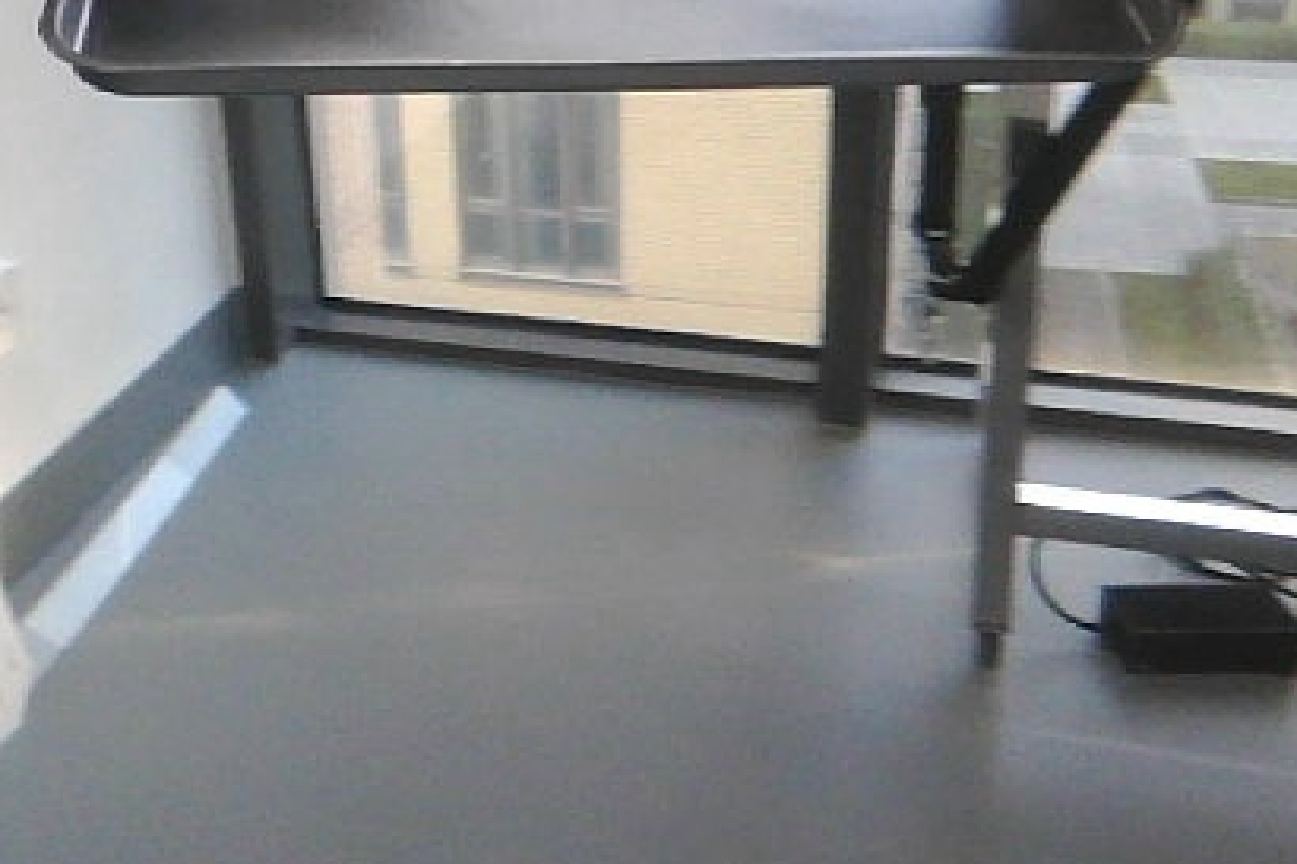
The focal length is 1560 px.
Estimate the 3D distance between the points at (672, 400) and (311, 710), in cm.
80.0
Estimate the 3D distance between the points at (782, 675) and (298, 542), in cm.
60.6
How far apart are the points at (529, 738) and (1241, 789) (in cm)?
64.6
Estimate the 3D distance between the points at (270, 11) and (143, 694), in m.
1.35
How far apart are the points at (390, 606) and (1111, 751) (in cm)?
76.0
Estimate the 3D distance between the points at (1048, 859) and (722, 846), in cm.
27.8
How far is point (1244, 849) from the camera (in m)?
1.33
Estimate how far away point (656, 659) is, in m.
1.61
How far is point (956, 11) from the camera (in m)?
0.34
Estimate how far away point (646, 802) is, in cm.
141.2
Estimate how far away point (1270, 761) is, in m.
1.43
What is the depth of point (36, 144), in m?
1.92
